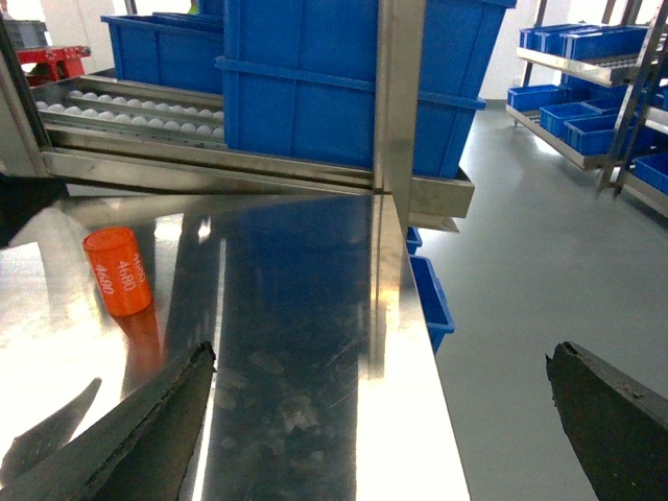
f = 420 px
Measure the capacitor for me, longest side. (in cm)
I'd guess 9.5 centimeters.
